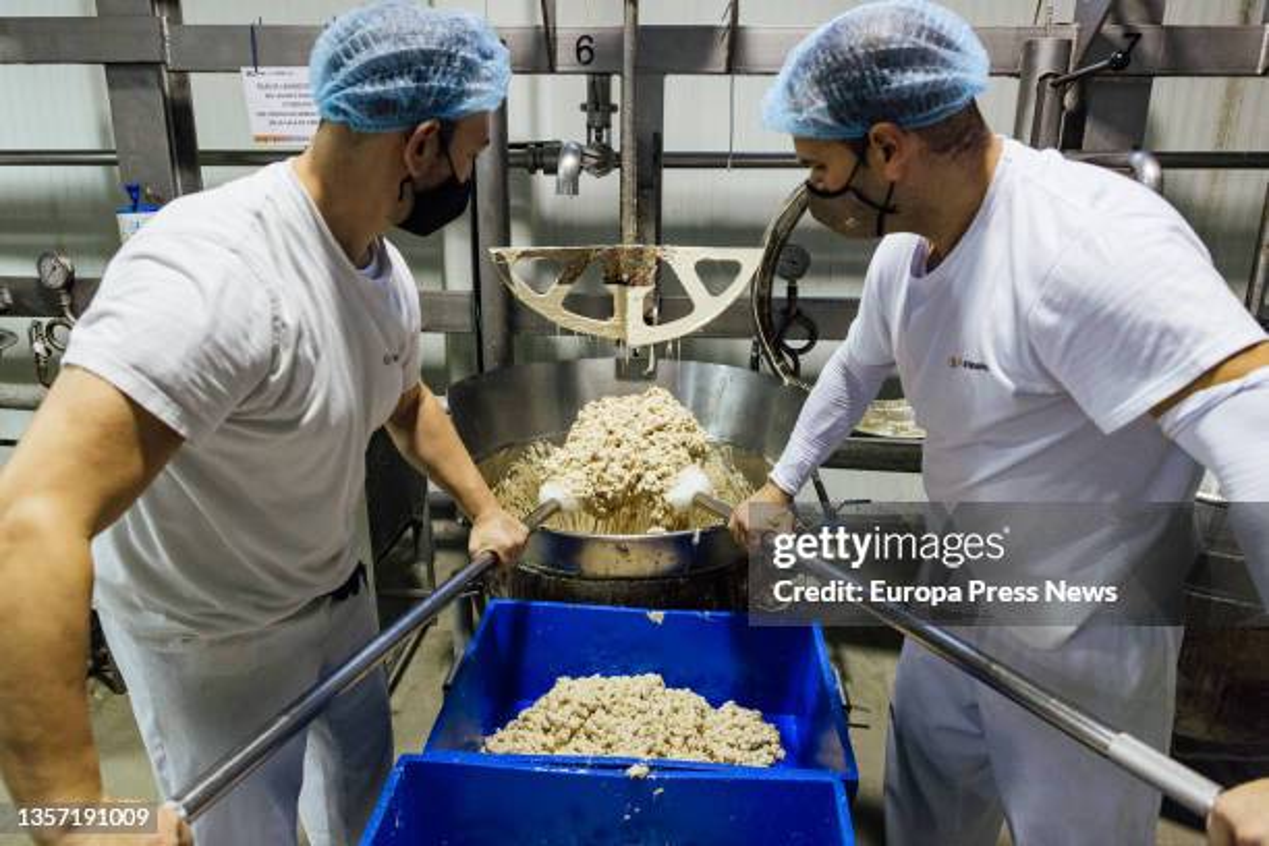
Checking the blue plastic tub at pixel (637, 650) against the black face mask at pixel (436, 198), the farther from the camera turns out to be the blue plastic tub.
The distance from the camera to the white t-shirt at pixel (1044, 363) comes out to 1.196 metres.
How much farther the spot at (608, 502) is than the spot at (1153, 328) from the camera: 0.734 metres.
From the lens, the spot at (121, 305) is about 0.975 metres away.
The distance from the black face mask at pixel (436, 198) to the white t-shirt at pixel (1044, 363) is 0.835 metres.
